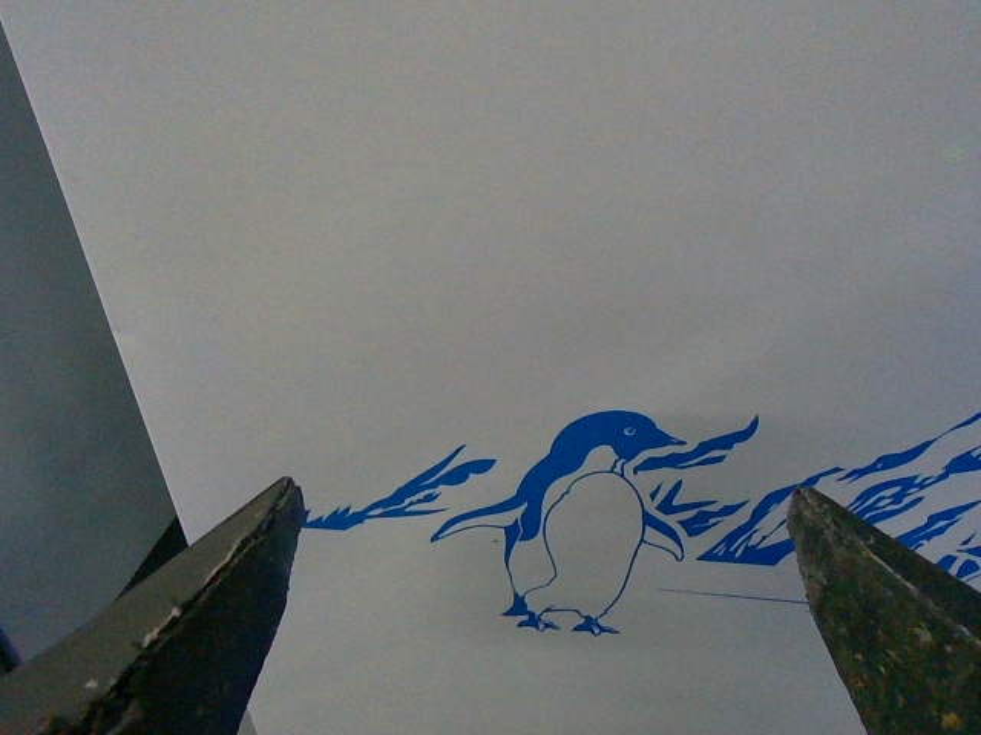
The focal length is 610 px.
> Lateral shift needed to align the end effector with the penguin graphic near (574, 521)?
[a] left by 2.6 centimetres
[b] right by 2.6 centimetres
b
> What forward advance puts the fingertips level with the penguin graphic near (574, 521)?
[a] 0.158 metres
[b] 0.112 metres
b
